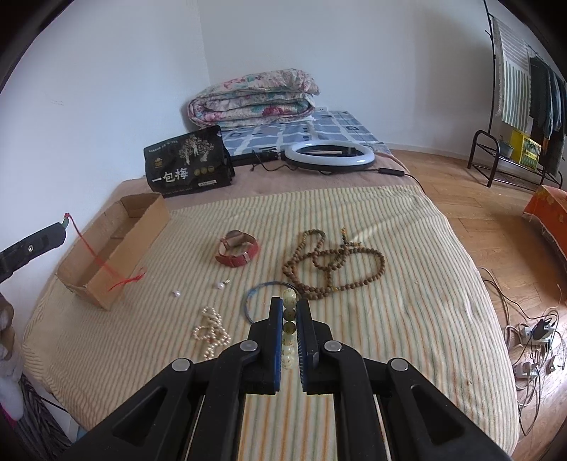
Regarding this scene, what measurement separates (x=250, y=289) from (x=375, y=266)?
17.1 centimetres

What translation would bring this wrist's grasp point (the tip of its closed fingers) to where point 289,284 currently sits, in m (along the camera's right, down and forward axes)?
(0.004, 0.013, 0.147)

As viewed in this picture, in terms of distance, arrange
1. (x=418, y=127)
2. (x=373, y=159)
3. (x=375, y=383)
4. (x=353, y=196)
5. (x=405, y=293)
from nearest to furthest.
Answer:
(x=375, y=383) < (x=405, y=293) < (x=353, y=196) < (x=373, y=159) < (x=418, y=127)

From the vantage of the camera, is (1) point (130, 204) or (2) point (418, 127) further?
(2) point (418, 127)

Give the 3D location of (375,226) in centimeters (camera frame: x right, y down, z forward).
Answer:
(14.8, -3.2, 33.6)

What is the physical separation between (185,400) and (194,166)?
0.536 metres

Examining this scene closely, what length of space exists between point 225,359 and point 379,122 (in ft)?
6.098

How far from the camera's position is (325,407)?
0.536 feet

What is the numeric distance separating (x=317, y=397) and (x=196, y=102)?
135.7 centimetres

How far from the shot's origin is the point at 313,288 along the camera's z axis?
0.850 feet

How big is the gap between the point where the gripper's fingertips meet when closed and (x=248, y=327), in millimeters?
132

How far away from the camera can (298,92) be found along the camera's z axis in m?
0.947

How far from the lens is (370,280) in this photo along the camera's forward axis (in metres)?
0.261

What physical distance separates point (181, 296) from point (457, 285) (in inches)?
15.48

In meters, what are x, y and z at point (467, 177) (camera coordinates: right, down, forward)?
(1.381, -0.517, 1.161)

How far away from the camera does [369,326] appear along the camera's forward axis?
221mm

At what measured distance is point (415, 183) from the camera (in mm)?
466

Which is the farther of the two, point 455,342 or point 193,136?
point 193,136

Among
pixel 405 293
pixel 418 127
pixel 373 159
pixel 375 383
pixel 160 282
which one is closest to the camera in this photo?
pixel 375 383

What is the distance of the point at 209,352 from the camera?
21.4 centimetres

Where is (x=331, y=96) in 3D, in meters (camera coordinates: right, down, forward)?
(0.348, -1.116, 1.331)

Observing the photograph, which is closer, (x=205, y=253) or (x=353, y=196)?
(x=205, y=253)

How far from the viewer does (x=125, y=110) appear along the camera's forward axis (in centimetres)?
59.6

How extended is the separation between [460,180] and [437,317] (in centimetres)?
150.6

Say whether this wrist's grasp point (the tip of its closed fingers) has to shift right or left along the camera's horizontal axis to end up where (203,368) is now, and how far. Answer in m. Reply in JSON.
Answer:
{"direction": "left", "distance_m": 0.032}

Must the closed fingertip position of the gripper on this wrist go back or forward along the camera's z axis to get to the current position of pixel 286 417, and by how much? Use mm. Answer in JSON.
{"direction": "forward", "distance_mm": 30}

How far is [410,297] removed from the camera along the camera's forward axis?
0.239m
